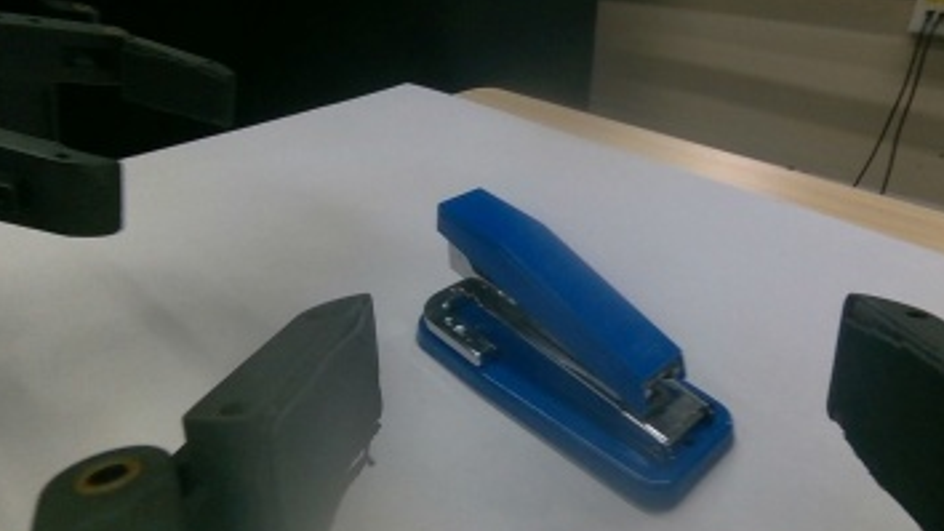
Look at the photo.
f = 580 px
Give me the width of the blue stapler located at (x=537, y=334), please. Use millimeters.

60 millimeters wide.

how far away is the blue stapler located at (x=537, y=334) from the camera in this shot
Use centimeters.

Its depth is about 21.6 centimeters.

